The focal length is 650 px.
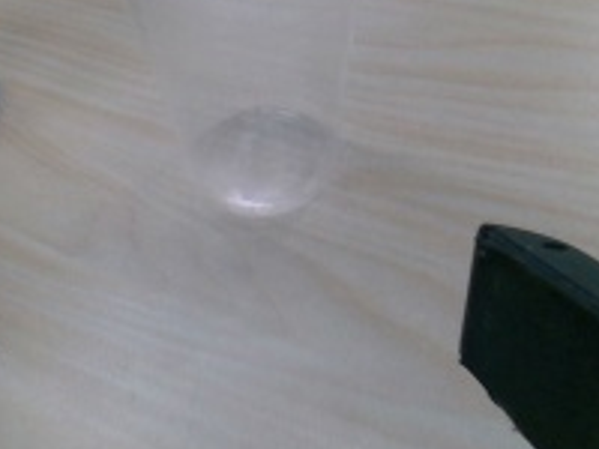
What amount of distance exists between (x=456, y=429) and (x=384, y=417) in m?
0.016

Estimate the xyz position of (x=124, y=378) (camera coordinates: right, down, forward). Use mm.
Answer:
(-48, 43, 174)

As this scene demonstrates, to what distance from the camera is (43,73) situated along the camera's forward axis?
25.2 cm

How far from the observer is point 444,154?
0.217 meters

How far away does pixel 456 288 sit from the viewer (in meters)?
0.189

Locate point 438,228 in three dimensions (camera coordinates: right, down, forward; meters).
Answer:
(0.039, 0.001, 0.201)

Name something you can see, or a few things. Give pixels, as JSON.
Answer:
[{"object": "single clear cup", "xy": [253, 25]}]

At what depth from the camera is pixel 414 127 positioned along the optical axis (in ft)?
0.736

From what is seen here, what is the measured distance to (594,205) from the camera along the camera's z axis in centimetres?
20.4

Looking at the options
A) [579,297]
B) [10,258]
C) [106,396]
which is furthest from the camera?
[10,258]

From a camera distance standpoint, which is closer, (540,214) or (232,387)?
(232,387)

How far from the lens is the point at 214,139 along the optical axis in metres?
0.182

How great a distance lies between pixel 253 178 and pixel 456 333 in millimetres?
70

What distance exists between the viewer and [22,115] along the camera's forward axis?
0.238 metres

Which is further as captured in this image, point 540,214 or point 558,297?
point 540,214

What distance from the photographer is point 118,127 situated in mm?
231

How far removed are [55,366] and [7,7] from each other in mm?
189

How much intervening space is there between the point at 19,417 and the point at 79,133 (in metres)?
0.108
